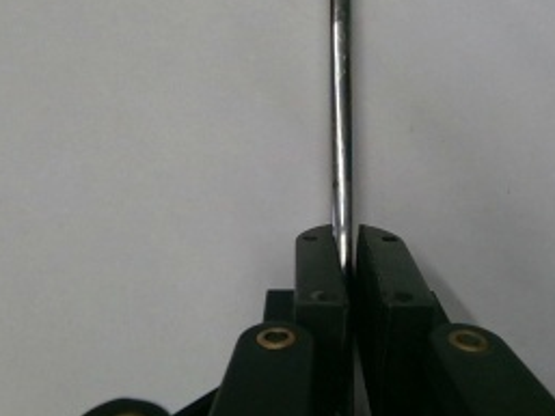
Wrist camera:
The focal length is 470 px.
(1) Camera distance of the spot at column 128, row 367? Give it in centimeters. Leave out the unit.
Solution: 10.8
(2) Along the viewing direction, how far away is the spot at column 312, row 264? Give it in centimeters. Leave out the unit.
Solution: 8.5
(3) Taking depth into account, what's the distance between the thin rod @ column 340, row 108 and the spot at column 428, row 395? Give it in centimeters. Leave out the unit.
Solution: 8.0
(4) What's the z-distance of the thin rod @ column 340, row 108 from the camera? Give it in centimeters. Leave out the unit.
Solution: 12.6
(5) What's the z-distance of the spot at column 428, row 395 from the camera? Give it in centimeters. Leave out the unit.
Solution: 6.7
